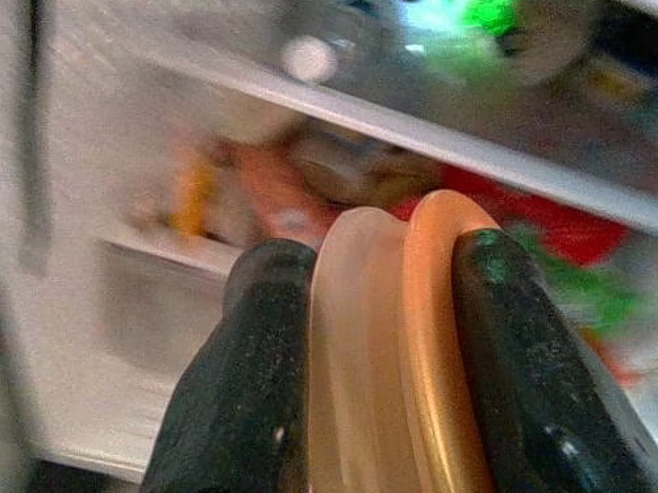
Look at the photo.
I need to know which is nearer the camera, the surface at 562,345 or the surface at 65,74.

The surface at 562,345

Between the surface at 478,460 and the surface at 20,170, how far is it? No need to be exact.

Around 332 millimetres

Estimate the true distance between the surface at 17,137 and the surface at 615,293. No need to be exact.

Around 501 millimetres

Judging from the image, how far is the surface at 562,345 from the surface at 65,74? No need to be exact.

Around 303 millimetres

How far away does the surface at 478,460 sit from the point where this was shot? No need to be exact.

Around 65 millimetres

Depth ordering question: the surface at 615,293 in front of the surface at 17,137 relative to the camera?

No

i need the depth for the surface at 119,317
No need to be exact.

Around 645 millimetres

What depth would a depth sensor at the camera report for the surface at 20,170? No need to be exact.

Around 320 millimetres

